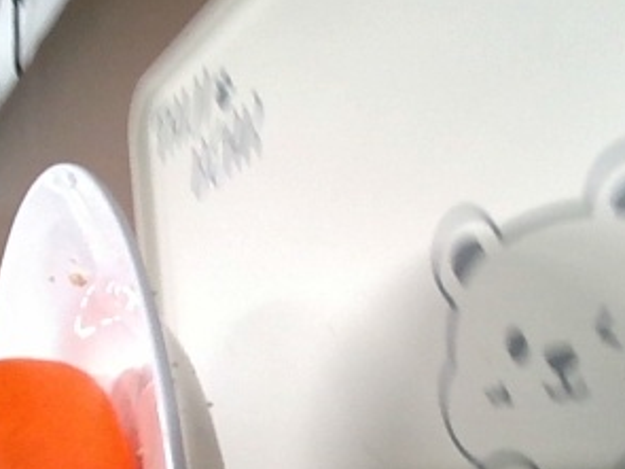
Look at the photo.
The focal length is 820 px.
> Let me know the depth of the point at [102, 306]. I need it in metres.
0.241 m or so.
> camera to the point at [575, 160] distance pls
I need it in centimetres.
The point at [575, 160] sits about 26.6 cm away.
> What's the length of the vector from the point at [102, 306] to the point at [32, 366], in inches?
About 1.1 in.
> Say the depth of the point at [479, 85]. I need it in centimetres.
That's 30.1 cm.
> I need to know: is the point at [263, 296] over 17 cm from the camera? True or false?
True
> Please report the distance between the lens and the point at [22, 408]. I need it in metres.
Looks like 0.219 m.
